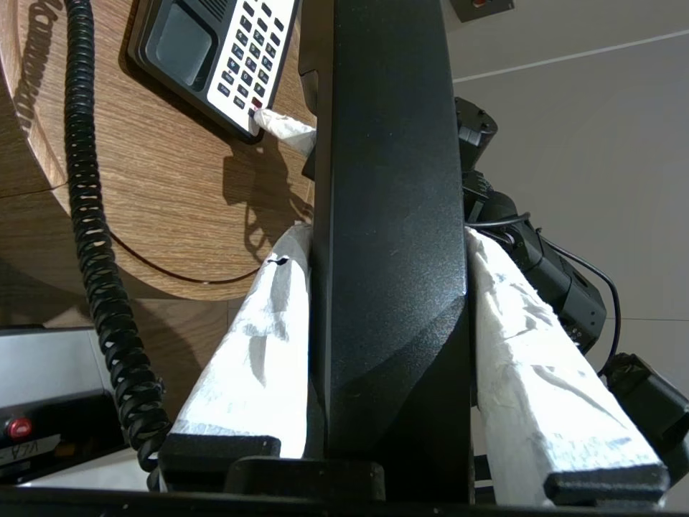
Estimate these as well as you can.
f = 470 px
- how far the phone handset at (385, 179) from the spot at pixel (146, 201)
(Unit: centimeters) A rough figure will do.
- Roughly 35 centimeters in a straight line.
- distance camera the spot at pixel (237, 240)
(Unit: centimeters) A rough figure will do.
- The spot at pixel (237, 240) sits about 51 centimeters away.
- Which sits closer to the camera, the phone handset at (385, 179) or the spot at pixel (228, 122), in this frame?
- The phone handset at (385, 179) is in front.
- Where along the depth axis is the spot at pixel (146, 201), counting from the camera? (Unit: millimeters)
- Close to 407 millimeters.
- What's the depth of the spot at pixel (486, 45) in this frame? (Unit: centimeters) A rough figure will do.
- Estimated at 91 centimeters.
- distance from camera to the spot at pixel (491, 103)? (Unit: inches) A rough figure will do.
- It's roughly 41 inches from the lens.
